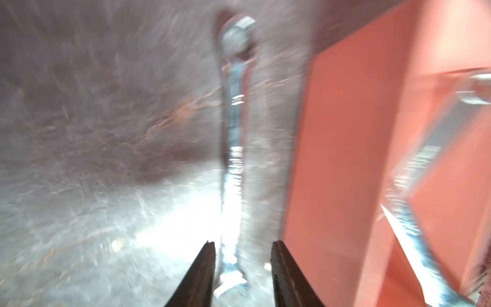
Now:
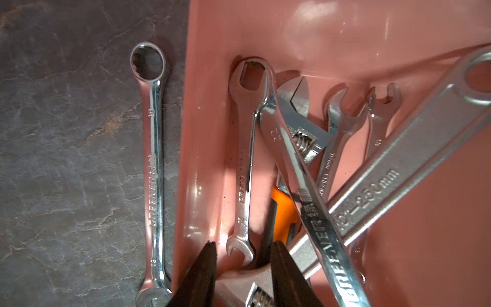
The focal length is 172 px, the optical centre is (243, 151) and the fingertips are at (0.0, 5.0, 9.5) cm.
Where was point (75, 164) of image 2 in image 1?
[128, 166]
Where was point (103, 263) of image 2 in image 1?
[166, 279]
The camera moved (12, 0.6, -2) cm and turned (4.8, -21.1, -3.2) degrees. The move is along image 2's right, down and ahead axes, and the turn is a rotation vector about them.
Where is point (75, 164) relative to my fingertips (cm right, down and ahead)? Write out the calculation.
Same point in image 1: (128, 166)
Lens distortion: small
Corrected for the turn = (128, 166) rotated by (-4.8, 21.1, 3.2) degrees = (203, 174)
Shift in x = 203 − 75 = 128 px
Pixels from centre = 203 − 243 = -40 px
Depth = (focal length × move right − pixels from centre × move ahead) / shift = (172 × 12 − (-40) × (-2)) / 128 = (2064 − 80) / 128 = 1984 / 128 = 15.5 cm
Right of the camera ≈ -15.2 cm
Down from the camera ≈ 1.0 cm
Offset = (right, down, depth) − fingertips = (-15.2, 1.0, 15.5) − (0.0, 5.0, 9.5) = (-15.2, -4.0, 6.0) cm
If I closed now, would that point be between the fingertips? no
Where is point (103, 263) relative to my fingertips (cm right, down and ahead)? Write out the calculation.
Same point in image 1: (166, 279)
Lens distortion: small
Corrected for the turn = (166, 279) rotated by (-4.8, 21.1, 3.2) degrees = (224, 286)
Shift in x = 224 − 103 = 121 px
Pixels from centre = 224 − 243 = -19 px
Depth = (focal length × move right − pixels from centre × move ahead) / shift = (172 × 12 − (-19) × (-2)) / 121 = (2064 − 38) / 121 = 2026 / 121 = 16.7 cm
Right of the camera ≈ -13.6 cm
Down from the camera ≈ 10.2 cm
Offset = (right, down, depth) − fingertips = (-13.6, 10.2, 16.7) − (0.0, 5.0, 9.5) = (-13.6, 5.2, 7.2) cm
If I closed now, would that point be between the fingertips? no
